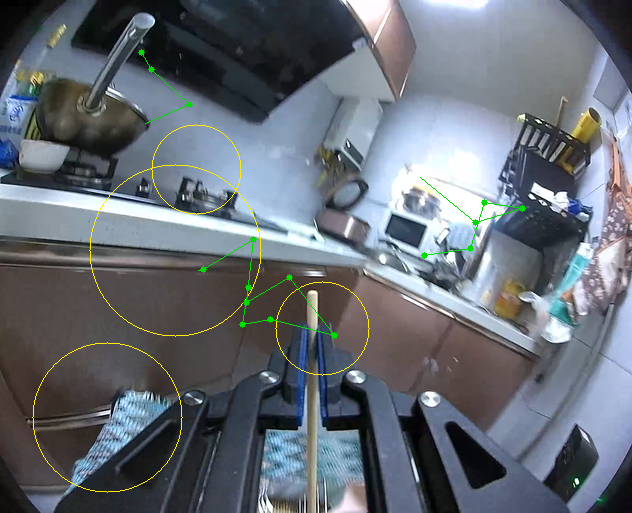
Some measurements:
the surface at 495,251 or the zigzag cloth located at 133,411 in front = the zigzag cloth located at 133,411
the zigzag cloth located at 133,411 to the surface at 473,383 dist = 111.9 cm
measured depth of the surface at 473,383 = 75.3 cm
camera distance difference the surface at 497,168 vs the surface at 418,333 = 26.9 cm
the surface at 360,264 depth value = 96.9 cm
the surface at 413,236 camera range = 141.7 cm
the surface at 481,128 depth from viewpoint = 119.6 cm
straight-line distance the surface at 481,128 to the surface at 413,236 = 99.2 cm
